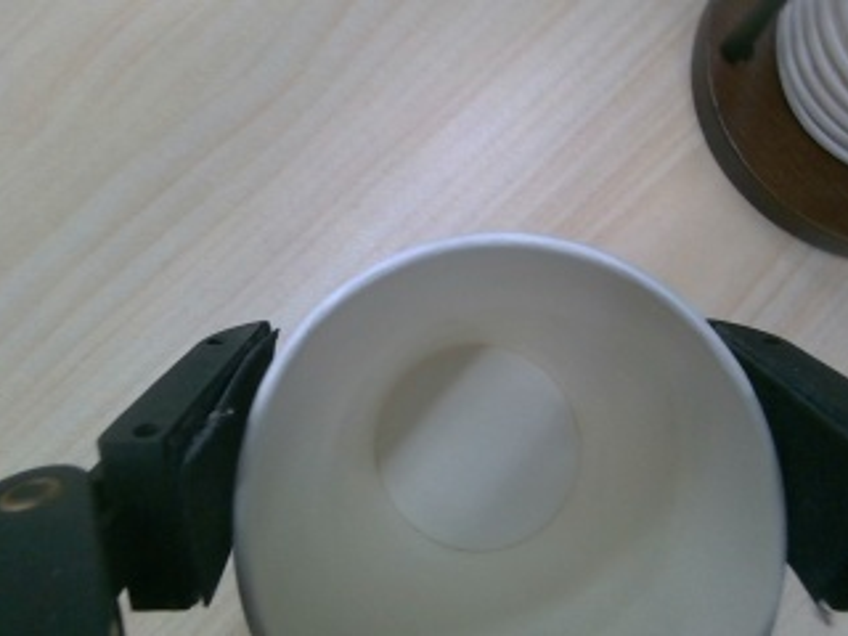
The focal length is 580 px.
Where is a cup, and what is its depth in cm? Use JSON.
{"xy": [510, 483], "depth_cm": 14.3}
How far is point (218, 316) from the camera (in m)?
0.162
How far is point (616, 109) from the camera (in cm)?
16.4
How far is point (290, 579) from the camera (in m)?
0.079
